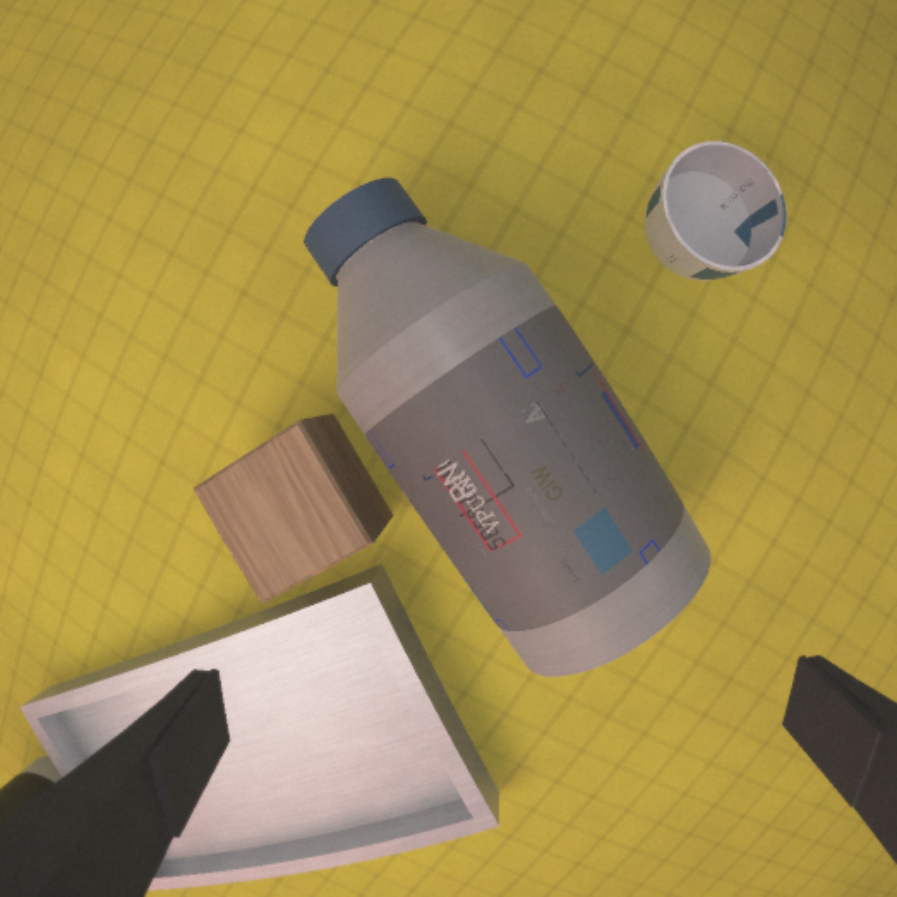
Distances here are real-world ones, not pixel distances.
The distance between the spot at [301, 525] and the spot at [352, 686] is 6.9 cm.
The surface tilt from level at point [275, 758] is 0°.
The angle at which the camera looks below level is 83°.
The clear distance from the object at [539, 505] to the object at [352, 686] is 2.7 cm.
